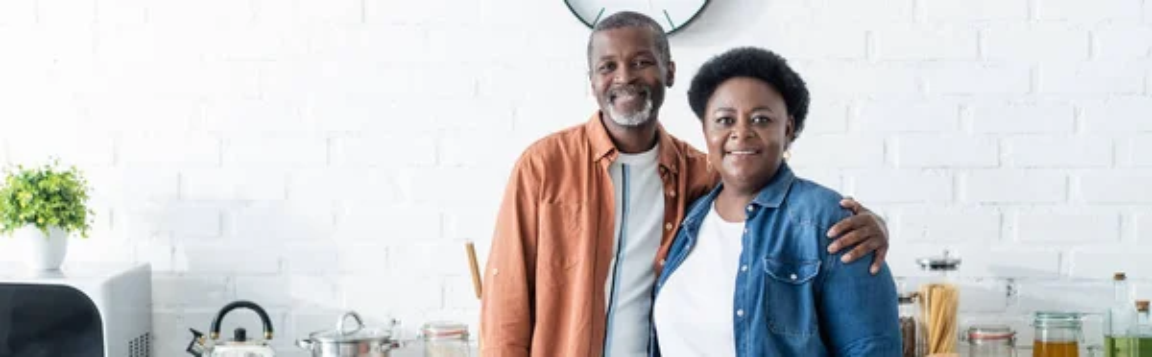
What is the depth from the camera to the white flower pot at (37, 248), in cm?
291.0
